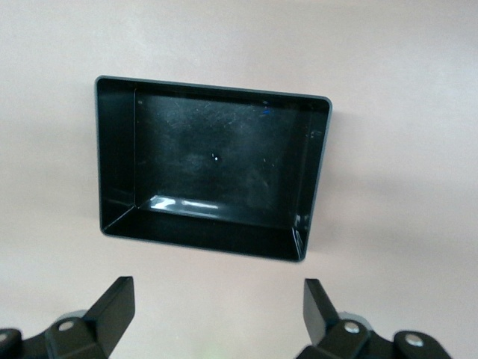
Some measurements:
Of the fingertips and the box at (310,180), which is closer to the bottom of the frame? The fingertips
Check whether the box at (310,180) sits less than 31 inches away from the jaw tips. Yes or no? Yes
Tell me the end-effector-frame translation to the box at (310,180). Right by 4.8 inches, then up by 1.0 inches, then forward by 11.5 inches
